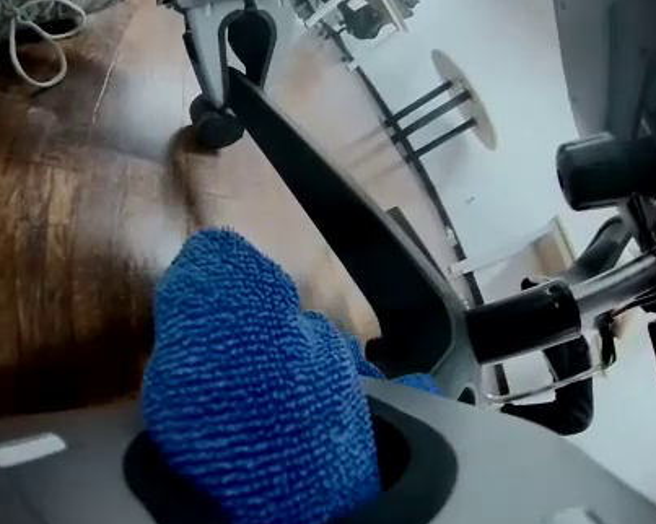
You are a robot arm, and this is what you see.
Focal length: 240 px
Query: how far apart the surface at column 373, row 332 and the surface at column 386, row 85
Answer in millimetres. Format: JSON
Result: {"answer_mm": 2992}
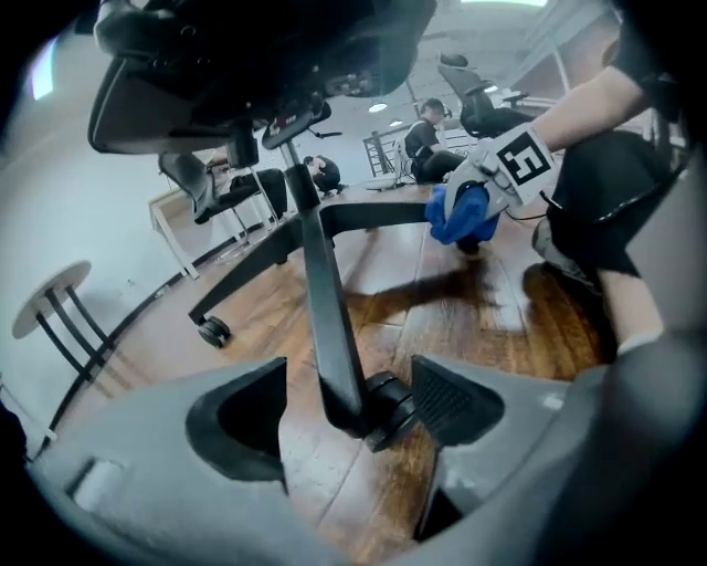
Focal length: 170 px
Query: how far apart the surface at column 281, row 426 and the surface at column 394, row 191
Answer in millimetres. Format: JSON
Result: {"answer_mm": 1529}
